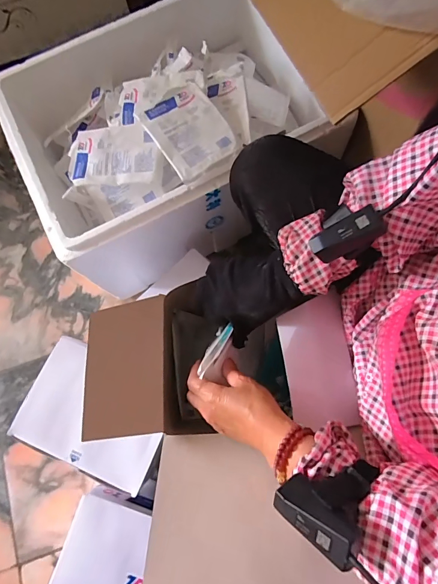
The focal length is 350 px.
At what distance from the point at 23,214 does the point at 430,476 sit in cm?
101.2

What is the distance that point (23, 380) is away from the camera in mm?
844

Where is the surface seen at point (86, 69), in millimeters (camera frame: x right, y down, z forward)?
(-276, -463, 740)

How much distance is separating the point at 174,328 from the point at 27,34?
2.727ft

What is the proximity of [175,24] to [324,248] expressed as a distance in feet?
2.200

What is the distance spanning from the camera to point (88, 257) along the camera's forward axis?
60.4 cm

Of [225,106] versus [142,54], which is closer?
[225,106]

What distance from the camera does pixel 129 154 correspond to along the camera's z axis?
24.32 inches

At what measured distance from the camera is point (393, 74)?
0.405 meters

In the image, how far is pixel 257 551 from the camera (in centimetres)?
33.3

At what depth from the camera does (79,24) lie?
0.871 metres

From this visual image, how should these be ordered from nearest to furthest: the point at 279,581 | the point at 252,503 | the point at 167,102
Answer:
the point at 279,581 < the point at 252,503 < the point at 167,102

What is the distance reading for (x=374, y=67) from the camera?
0.412 meters

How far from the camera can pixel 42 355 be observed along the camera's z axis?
2.814 ft

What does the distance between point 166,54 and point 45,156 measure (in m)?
0.325

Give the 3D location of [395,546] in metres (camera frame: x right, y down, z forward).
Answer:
(0.133, 0.192, 0.264)

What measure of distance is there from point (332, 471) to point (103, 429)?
0.260m

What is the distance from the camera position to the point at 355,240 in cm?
34.8

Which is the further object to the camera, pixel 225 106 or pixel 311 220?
pixel 225 106

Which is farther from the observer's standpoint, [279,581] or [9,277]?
[9,277]

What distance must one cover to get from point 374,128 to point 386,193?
11.88 inches

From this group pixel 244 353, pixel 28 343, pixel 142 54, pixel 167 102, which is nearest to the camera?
pixel 244 353

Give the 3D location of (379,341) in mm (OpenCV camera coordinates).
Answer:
(176, 54, 381)
